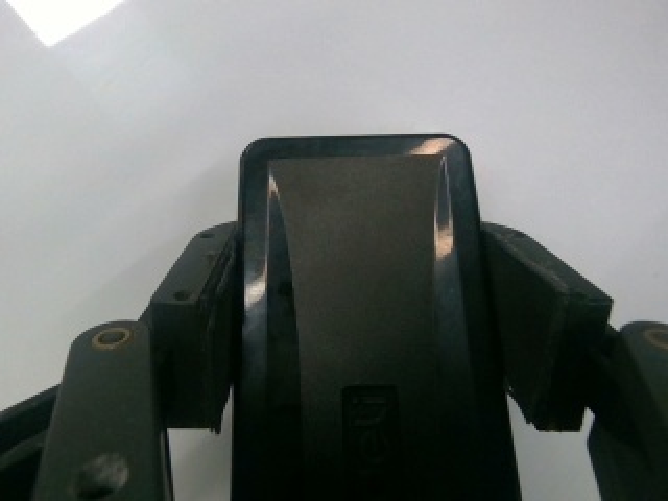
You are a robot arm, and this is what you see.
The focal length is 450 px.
In this image, the depth of pixel 606,441 is roughly 6.7 cm.
The depth of pixel 520,199 is 14.0 cm.
From pixel 11,128 to pixel 547,128 it is 16.8 cm.
